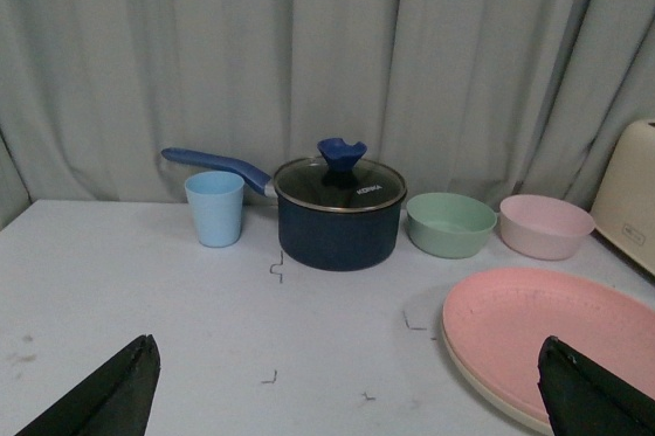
1. Would the centre of the photo get closer to the green bowl at 441,214 if the green bowl at 441,214 were nudged slightly leftward?
[A] yes [B] no
[A]
2. If I pad the canvas so the cream toaster ends up centred, which side needs no padding, right or left?
[A] right [B] left
[B]
3. If the image were cropped to keep only x >= width / 2, would the pink bowl at 547,220 be cut out?
[A] yes [B] no
[B]
